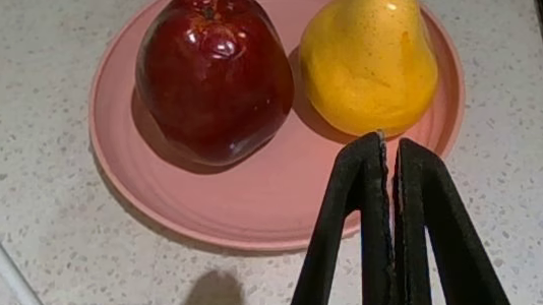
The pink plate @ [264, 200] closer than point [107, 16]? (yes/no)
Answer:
Yes.
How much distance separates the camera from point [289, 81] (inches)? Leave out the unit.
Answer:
13
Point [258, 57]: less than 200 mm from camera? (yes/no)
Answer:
No.
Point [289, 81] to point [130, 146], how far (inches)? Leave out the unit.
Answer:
4
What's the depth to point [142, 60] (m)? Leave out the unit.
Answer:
0.31
